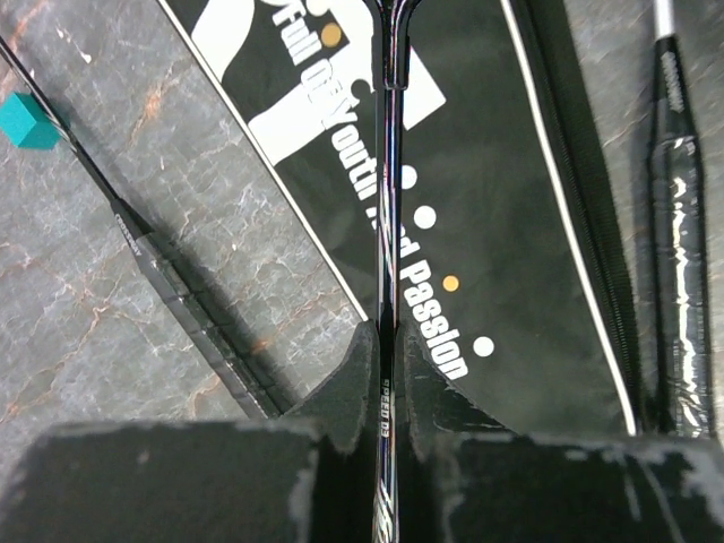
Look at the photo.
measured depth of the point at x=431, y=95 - 25.4 centimeters.
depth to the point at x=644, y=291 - 24.5 centimeters.
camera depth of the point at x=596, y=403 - 24.2 centimeters.
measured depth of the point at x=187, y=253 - 32.8 centimeters.
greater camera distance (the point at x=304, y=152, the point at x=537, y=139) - The point at x=304, y=152.
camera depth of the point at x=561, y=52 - 24.0 centimeters.
